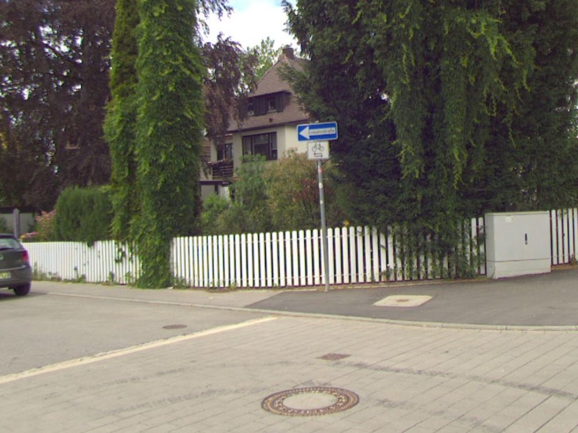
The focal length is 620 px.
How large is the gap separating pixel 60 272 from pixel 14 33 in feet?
48.4

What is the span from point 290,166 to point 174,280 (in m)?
5.28

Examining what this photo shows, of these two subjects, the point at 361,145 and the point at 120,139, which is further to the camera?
the point at 120,139

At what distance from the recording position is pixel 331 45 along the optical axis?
10.2 meters

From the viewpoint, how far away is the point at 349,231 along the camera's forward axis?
37.7 feet

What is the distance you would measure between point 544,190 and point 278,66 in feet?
18.0

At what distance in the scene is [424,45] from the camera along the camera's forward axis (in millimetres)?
10142

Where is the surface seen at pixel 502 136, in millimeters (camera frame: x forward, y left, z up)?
(11053, -3892, 1392)

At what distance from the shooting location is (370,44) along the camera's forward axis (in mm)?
10150

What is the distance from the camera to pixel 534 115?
1110cm

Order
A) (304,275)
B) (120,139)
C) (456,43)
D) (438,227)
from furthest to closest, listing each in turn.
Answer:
(120,139), (304,275), (438,227), (456,43)

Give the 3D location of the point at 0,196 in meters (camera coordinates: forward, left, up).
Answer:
(38.16, 17.40, 1.20)

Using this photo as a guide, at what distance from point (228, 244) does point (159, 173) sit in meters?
2.22

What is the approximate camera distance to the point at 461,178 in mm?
10938

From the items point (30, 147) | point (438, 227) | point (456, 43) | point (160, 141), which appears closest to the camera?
point (456, 43)

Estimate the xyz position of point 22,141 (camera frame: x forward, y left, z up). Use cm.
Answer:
(2817, 1197, 330)

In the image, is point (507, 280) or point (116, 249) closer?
point (507, 280)

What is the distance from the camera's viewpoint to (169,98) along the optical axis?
42.9 feet

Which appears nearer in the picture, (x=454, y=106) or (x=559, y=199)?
(x=454, y=106)

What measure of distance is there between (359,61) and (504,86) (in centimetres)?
273

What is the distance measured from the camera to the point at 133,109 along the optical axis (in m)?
13.8

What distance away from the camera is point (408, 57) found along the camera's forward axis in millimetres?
9745

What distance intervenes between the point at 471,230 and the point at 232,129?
27.9m
